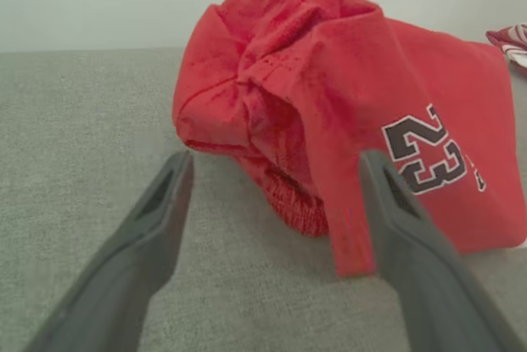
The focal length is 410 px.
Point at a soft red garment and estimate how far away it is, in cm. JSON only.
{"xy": [317, 81], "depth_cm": 15.3}
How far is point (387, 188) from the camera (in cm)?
9.3
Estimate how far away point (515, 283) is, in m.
0.201
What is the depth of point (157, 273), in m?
0.086
